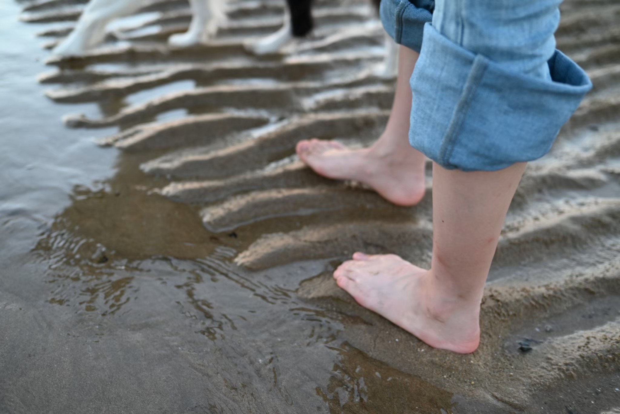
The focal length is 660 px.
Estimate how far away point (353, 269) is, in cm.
131.0
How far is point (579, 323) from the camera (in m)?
1.215
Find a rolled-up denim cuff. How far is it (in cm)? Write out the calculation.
Location: (487, 107)
Edge pixels: (413, 104), (574, 109)
Apparent size = sqrt((574 - 413)^2 + (109 - 104)^2) = 161 px
Actual size ≈ 22.0 cm
Depth = focal length * actual size / apparent size = 660 * 22.0 / 161 = 90.2 cm
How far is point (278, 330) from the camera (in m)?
1.189
